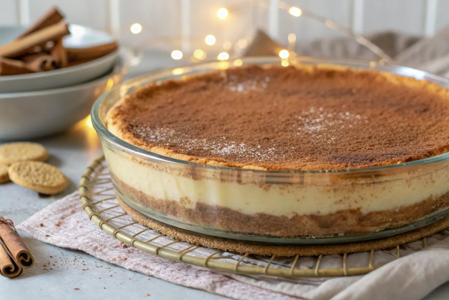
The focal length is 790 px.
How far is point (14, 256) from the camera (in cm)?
58.7
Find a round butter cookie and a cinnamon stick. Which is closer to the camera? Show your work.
Round butter cookie: pixel (37, 176), depth ≈ 71.0 cm
Cinnamon stick: pixel (90, 52), depth ≈ 84.2 cm
Compare the depths: 71.0 < 84.2
Closer: round butter cookie
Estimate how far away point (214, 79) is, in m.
0.838
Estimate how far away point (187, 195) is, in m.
0.595
